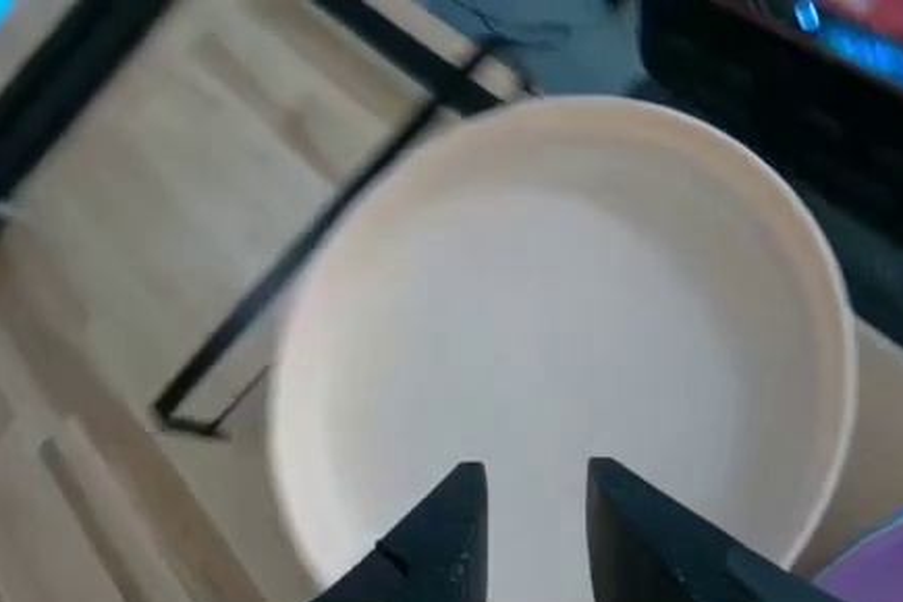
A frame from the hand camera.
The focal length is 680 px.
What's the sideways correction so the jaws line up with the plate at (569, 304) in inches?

0.9 inches to the right

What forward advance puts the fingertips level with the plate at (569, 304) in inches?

5.5 inches

